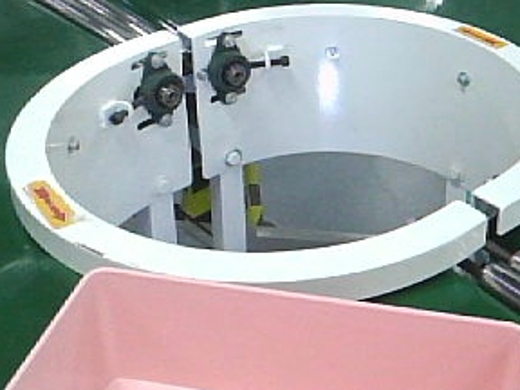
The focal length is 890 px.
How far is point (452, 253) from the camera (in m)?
0.80
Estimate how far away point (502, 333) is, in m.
0.61
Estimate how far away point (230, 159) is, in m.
1.31
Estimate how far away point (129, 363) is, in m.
0.69
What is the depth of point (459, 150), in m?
1.26
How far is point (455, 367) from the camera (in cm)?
62.9
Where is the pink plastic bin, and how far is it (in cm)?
(134, 385), 69.0 cm
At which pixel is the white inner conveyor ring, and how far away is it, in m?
(331, 145), 1.356 m
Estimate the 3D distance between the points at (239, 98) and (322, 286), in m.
0.57
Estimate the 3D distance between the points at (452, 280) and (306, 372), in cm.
19.9
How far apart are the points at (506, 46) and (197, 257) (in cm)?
56.4
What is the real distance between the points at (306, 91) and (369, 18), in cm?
14.5
